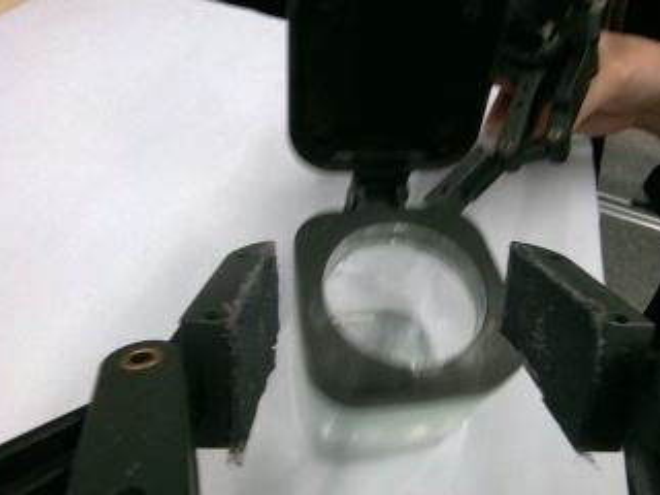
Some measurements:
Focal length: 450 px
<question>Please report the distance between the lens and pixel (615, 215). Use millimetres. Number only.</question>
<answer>1204</answer>
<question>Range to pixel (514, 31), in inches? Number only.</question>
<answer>8.5</answer>
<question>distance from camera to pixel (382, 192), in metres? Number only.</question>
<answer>0.180</answer>
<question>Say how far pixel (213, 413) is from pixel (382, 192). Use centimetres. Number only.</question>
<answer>12.5</answer>
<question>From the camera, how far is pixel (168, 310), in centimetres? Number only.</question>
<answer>23.5</answer>
